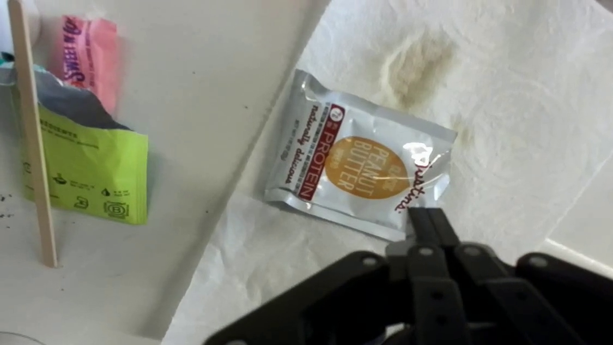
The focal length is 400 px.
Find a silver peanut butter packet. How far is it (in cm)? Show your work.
Position in the image: (363, 166)
Edge pixels: (279, 133), (444, 190)
Size in the image = √((444 − 279)² + (190 − 133)²) = 175 px
Real size ≈ 9.6 cm
Depth = focal length × real size ÷ size in the image = 400 × 9.6 ÷ 175 = 21.9 cm
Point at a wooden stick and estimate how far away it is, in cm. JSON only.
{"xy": [36, 137], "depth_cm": 18.0}
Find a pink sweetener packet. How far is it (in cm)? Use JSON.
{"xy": [101, 59], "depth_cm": 19.1}
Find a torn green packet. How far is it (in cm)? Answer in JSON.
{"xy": [101, 169], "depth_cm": 19.1}
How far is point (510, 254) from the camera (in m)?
0.251
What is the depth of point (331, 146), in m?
0.209
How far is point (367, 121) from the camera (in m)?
0.209
